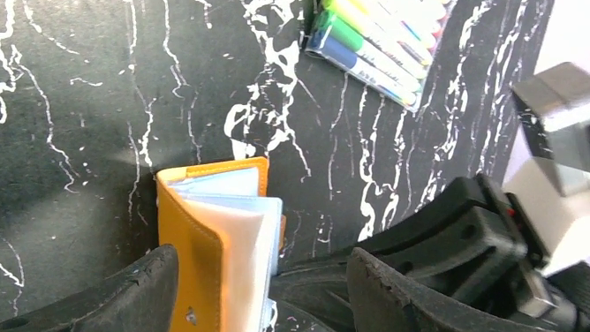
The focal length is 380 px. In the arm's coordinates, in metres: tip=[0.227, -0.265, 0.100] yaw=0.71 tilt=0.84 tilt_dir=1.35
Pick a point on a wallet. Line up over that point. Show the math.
Wallet: at (244, 241)
Spot straight below the gripper: (157, 190)
Gap right in the image ≈ 0.014 m
Gap up in the image ≈ -0.012 m
Image right, in the arm's axes = (cos(yaw), sin(yaw)) = (cos(0.71), sin(0.71)) = (0.758, 0.652)
Image up, in the arm's axes = (-sin(yaw), cos(yaw)) = (-0.652, 0.758)
Move = gap right × image right + gap up × image up = 0.014 × (0.758, 0.652) + (-0.012) × (-0.652, 0.758) = (0.018, 0.000) m
Goal = tip + move = (0.227, -0.265) + (0.018, 0.000) = (0.245, -0.265) m
Length of the move = √(0.018² + 0.000²) = 0.018 m
Lined up before the move (within 0.02 m)? 0.018 < 0.02, so yes
